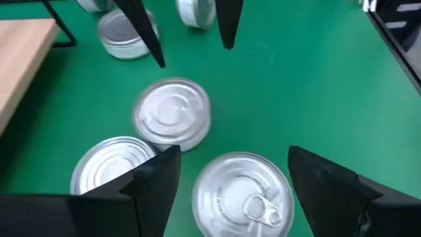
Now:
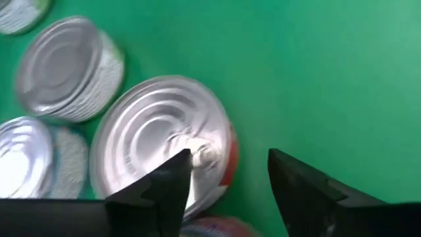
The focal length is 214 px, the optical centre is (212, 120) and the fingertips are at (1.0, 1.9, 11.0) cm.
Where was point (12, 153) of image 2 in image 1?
[119, 165]
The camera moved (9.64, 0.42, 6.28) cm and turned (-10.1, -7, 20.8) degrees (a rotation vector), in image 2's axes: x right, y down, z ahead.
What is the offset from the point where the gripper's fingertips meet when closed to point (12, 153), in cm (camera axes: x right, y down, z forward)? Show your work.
In image 1: (119, 165)
Lens distortion: small
With the camera's turn undone = (119, 165) rotated by (10.1, 7, -20.8) degrees = (164, 150)
Shift in x = 164 - 12 = 152 px
Pixels from centre = 164 - 212 = -48 px
Depth = (focal length · move right - pixels from centre · move ahead) / shift = (214 · 9.64 - (-48) · 6.28) / 152 = (2062.96 - (-301.44)) / 152 = 2364.4 / 152 = 15.6 cm
Right of the camera ≈ -14.8 cm
Down from the camera ≈ 2.4 cm
Offset = (right, down, depth) - fingertips = (-14.8, 2.4, 15.6) - (1.0, 1.9, 11.0) = (-15.8, 0.5, 4.6) cm
If I closed now, would that point be between the fingertips? no
